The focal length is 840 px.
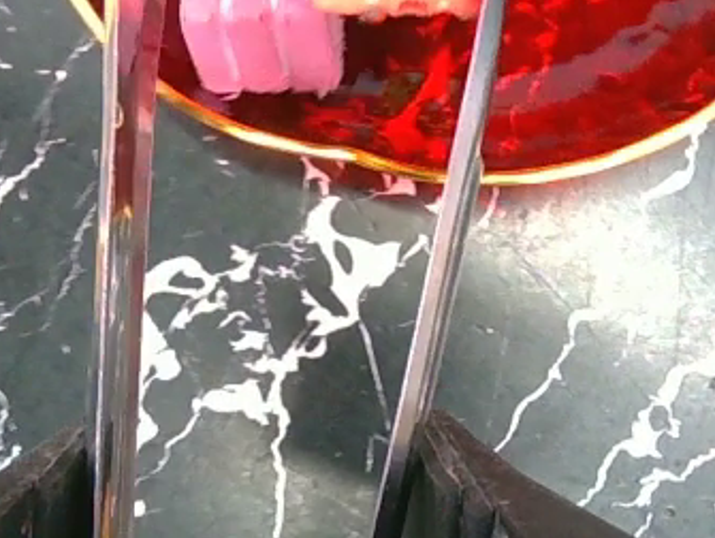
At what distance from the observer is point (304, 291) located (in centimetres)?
23.3

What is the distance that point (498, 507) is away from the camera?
0.095 meters

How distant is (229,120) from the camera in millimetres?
206

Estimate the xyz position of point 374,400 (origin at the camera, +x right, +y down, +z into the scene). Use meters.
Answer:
(0.005, 0.036, 0.231)

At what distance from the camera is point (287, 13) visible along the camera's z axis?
0.186 m

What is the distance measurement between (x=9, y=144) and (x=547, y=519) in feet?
0.667

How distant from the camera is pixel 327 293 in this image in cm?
23.3

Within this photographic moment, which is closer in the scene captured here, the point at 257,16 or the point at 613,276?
the point at 257,16

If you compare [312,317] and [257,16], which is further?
[312,317]

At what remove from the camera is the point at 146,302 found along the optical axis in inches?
9.34

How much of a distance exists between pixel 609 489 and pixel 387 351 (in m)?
0.070

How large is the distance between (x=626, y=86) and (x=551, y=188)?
31mm

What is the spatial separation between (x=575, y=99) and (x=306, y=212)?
0.249 feet

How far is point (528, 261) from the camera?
0.748 ft

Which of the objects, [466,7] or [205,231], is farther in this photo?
[205,231]

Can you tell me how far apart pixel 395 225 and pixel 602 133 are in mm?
57

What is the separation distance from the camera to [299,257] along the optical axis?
233 mm

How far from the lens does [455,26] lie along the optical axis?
22.8cm

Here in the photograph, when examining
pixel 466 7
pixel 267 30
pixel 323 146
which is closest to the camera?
pixel 466 7

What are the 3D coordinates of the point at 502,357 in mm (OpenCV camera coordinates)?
(39, 24, 228)

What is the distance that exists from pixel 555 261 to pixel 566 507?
0.136m

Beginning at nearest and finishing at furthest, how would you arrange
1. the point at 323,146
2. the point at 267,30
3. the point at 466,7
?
the point at 466,7
the point at 267,30
the point at 323,146

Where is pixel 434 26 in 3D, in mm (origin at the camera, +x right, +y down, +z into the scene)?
(20, -64, 229)
